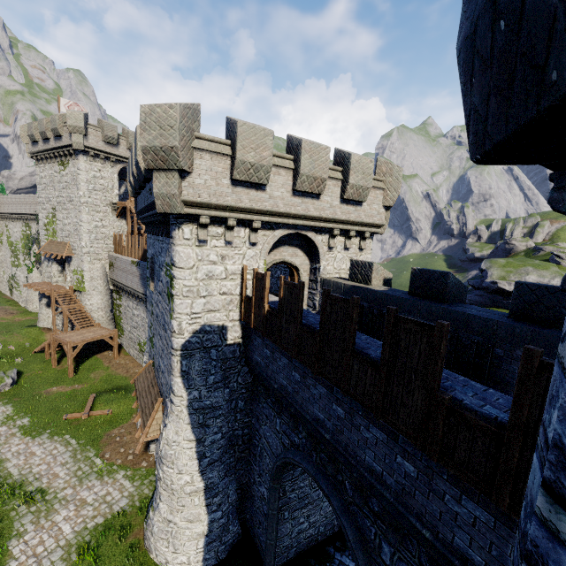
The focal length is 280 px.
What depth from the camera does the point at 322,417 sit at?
24.3 feet

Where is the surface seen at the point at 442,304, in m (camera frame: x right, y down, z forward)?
(4.84, 0.66, 8.58)

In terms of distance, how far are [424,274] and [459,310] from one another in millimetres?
1881

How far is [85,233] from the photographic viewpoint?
28.6 metres

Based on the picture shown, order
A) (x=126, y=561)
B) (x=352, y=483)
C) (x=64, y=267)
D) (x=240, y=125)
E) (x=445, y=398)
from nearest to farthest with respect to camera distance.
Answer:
(x=445, y=398), (x=352, y=483), (x=240, y=125), (x=126, y=561), (x=64, y=267)

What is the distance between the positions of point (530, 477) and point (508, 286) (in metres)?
49.1

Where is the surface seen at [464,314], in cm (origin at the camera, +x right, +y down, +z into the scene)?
(497, 86, 775)

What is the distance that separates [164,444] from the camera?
1116 cm

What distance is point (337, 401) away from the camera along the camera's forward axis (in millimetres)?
6879

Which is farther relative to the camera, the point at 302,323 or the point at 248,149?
the point at 248,149

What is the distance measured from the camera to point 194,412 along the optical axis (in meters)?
11.0

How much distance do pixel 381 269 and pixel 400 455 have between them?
293 inches

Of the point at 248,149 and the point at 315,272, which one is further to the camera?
the point at 315,272

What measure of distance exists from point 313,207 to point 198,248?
198 inches

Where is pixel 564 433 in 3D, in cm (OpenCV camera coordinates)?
(139, 74, 140)

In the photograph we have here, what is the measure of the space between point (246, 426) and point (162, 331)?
224 inches

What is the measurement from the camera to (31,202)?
38.8 metres

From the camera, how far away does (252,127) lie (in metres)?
9.48

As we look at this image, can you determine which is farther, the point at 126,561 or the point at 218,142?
the point at 126,561

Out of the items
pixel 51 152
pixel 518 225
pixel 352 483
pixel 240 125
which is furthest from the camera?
pixel 518 225

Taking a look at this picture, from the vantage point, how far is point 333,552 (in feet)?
40.8

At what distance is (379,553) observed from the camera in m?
6.47

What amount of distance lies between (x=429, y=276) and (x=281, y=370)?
225 inches
